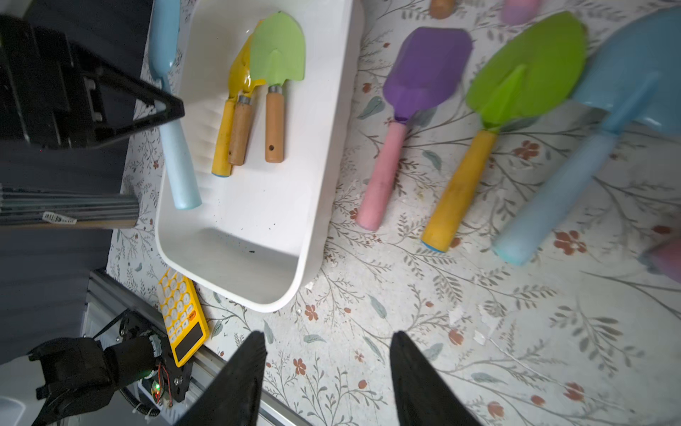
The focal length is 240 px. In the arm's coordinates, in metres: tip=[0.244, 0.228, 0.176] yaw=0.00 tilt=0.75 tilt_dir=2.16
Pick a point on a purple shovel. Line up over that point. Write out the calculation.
Purple shovel: pixel (426, 71)
Going straight down, the gripper lands at: (406, 285)
Gap right in the image: about 0.031 m
Gap up in the image: about 0.188 m
Image right, in the arm's axes = (cos(yaw), sin(yaw)) = (cos(0.00), sin(0.00)) = (1.000, 0.000)
Image up, in the arm's axes = (-sin(yaw), cos(yaw)) = (0.000, 1.000)
Move = gap right * image right + gap up * image up = 0.031 * (1.000, 0.000) + 0.188 * (0.000, 1.000) = (0.031, 0.188) m
Goal = tip + move = (0.244, 0.228) + (0.031, 0.188) = (0.275, 0.416) m
Distance to move = sqrt(0.031^2 + 0.188^2) = 0.191 m
Lined up before moving (within 0.02 m)? 0.191 >= 0.02, so no
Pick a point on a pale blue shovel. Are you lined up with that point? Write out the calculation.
Pale blue shovel: pixel (164, 28)
Going straight down, the gripper lands at: (406, 285)
Gap right in the image: about -0.169 m
Gap up in the image: about 0.209 m
Image right, in the arm's axes = (cos(yaw), sin(yaw)) = (cos(0.00), sin(0.00)) = (1.000, 0.000)
Image up, in the arm's axes = (-sin(yaw), cos(yaw)) = (0.000, 1.000)
Move = gap right * image right + gap up * image up = -0.169 * (1.000, 0.000) + 0.209 * (0.000, 1.000) = (-0.169, 0.209) m
Goal = tip + move = (0.244, 0.228) + (-0.169, 0.209) = (0.075, 0.437) m
Distance to move = sqrt((-0.169)^2 + 0.209^2) = 0.269 m
Lined up (within 0.02 m)? 0.269 >= 0.02, so no
